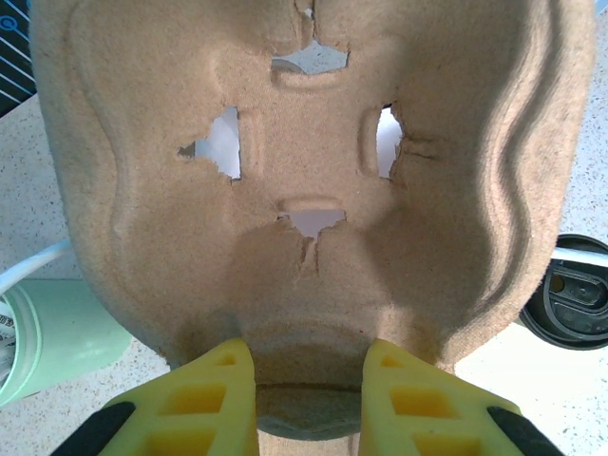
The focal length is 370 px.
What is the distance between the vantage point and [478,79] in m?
0.07

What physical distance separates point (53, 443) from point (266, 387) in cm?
48.6

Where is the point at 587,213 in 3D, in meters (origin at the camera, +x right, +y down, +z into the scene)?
(0.306, -0.015, 0.395)

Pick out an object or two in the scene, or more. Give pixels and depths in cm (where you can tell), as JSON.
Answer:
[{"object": "pale green cup", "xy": [47, 332], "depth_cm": 29.4}, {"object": "carrier", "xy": [304, 171]}]

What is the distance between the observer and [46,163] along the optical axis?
0.46 meters

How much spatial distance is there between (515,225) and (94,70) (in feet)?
0.29

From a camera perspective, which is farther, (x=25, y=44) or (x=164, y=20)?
(x=25, y=44)

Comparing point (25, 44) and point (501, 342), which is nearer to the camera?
point (501, 342)

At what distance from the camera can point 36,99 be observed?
476 millimetres

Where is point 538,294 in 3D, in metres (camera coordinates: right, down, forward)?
(0.175, 0.050, 0.274)

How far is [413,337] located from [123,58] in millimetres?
90

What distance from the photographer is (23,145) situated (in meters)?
0.47

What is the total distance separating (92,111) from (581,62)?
0.09 m

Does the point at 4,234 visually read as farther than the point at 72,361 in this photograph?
Yes

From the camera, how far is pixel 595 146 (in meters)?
0.40

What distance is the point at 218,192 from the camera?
0.349ft

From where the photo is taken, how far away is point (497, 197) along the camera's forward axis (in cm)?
7.3

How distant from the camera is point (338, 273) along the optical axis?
3.86 inches
